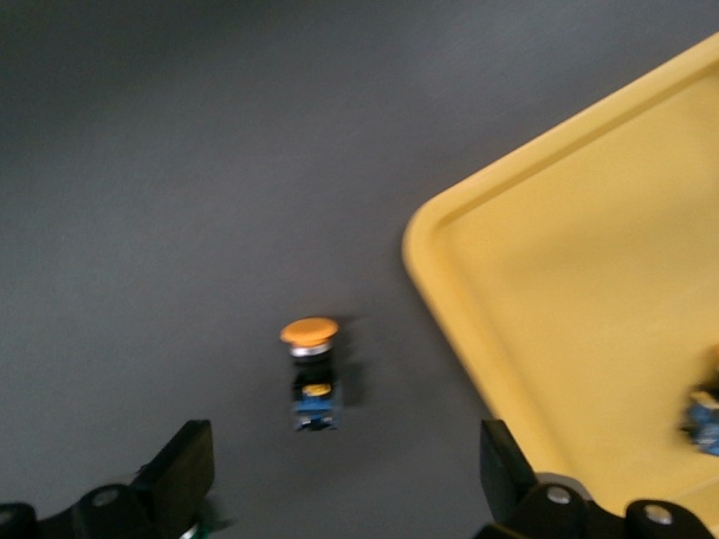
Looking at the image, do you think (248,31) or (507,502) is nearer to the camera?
(507,502)

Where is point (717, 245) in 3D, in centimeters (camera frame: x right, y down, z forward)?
(25.3, -1.7, 31.6)

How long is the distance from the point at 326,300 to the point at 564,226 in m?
0.182

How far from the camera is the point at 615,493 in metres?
0.363

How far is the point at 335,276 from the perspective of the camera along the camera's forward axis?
1.138ft

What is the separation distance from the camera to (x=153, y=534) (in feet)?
0.287

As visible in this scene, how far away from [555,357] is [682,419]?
114 mm

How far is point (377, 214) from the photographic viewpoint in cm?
33.5

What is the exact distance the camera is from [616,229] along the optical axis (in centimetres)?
32.0

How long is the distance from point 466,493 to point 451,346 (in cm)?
13.1

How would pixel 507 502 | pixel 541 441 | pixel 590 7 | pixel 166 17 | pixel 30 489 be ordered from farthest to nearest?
pixel 30 489 > pixel 541 441 > pixel 166 17 > pixel 590 7 > pixel 507 502

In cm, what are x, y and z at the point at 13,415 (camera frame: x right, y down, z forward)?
(-29.9, 12.6, 39.6)

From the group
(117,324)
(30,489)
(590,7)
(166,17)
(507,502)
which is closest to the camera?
(507,502)

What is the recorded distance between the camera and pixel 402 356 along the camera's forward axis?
1.168ft

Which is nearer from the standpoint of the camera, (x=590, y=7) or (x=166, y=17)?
(x=590, y=7)

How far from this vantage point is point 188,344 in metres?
0.369

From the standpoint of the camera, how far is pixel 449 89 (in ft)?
1.026

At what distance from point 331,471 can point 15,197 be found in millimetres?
331

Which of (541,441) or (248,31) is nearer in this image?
(248,31)

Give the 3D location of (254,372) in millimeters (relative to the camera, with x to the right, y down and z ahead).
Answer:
(-84, 84, 370)

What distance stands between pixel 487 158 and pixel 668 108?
122mm

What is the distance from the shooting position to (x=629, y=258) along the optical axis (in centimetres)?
32.3

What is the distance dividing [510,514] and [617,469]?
0.321 meters
